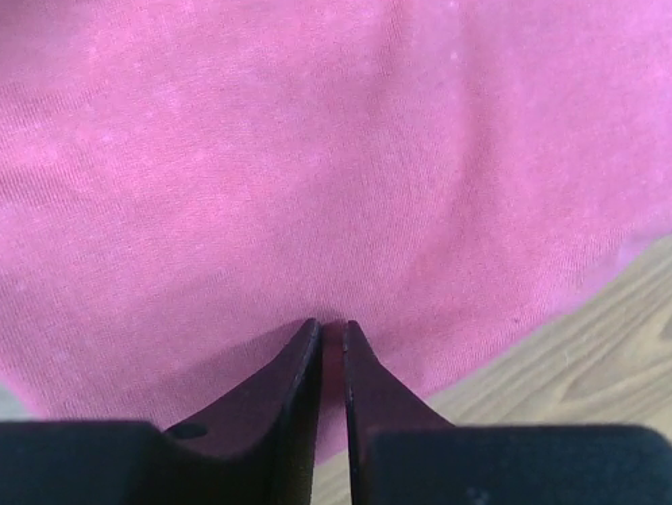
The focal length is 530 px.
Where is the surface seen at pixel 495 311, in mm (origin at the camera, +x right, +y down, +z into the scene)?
(51, 19, 165)

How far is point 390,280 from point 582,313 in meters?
0.073

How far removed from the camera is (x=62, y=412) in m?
0.141

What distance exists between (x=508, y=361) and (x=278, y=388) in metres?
0.104

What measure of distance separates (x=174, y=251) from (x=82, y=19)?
58 mm

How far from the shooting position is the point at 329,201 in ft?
0.492

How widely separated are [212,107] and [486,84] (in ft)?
0.263

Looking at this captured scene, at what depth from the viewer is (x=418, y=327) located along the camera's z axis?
0.527 feet

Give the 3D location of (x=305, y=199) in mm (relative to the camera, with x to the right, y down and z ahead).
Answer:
(-8, -15, 148)

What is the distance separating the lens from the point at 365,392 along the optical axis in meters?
0.093

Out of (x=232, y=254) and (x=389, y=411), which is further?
(x=232, y=254)

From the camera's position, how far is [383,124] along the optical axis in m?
0.151

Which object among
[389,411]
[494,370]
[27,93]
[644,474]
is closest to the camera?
[644,474]

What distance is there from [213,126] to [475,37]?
3.15 inches

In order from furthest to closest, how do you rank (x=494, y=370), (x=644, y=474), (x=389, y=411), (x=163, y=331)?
(x=494, y=370), (x=163, y=331), (x=389, y=411), (x=644, y=474)

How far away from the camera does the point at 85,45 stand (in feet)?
0.406

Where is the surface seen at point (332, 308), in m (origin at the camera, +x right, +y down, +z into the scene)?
(-0.001, 0.016, 0.154)

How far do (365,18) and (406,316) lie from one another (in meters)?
0.085

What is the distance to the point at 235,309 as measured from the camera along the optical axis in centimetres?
14.9

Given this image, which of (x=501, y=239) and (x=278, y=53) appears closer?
(x=278, y=53)

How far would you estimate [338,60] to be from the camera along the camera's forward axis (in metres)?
0.144

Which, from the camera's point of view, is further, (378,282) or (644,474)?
(378,282)

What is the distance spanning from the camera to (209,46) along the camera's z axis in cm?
13.3
